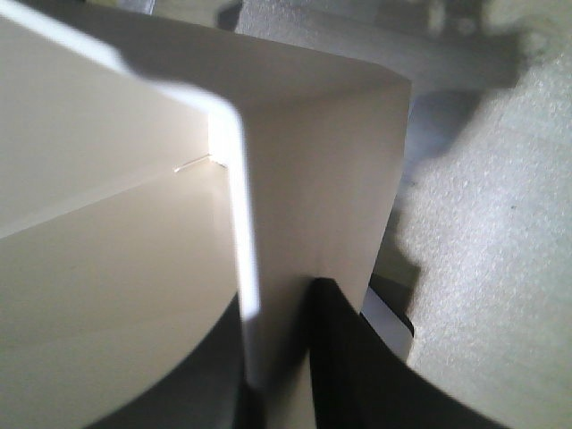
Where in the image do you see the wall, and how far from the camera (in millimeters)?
[314, 179], 129 millimeters

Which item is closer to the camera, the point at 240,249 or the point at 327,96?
the point at 240,249

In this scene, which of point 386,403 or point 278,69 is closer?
point 386,403

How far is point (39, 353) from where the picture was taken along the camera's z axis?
0.867 ft

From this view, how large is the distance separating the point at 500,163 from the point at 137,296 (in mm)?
565

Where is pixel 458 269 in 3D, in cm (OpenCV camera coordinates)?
(27.3, 10.9, 71.1)

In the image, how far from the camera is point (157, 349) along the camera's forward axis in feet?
0.95

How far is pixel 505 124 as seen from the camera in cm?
66.1

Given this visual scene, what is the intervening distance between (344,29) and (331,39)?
0.03m

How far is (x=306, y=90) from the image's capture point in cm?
12.0

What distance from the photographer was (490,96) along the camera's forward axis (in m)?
0.67

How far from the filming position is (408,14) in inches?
27.72

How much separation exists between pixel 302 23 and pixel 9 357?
2.208ft

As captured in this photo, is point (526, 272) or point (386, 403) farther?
point (526, 272)

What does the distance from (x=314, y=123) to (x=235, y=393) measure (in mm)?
74

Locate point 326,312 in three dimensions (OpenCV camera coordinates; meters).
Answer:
(0.009, 0.024, 0.096)

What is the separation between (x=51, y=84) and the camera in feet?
1.07

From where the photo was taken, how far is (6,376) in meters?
0.24
